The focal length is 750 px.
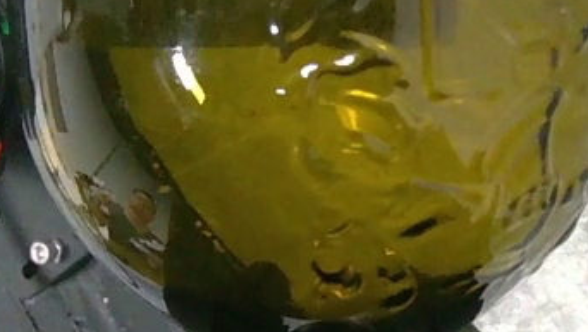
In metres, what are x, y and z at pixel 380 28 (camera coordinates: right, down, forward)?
(0.008, -0.012, 0.066)

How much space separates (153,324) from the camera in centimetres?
31.1

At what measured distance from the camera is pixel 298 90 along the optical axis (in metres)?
0.07

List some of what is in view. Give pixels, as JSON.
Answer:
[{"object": "dark green glass wine bottle", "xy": [355, 61]}]

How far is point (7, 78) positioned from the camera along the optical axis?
0.32 metres

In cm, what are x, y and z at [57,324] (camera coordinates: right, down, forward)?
(-10.1, 6.9, 33.1)

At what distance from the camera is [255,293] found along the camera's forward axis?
8.3 cm

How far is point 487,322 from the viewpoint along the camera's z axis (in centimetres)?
24.6

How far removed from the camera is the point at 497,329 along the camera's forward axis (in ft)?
0.80

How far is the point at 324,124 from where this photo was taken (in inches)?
2.71

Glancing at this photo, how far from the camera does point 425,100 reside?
68mm
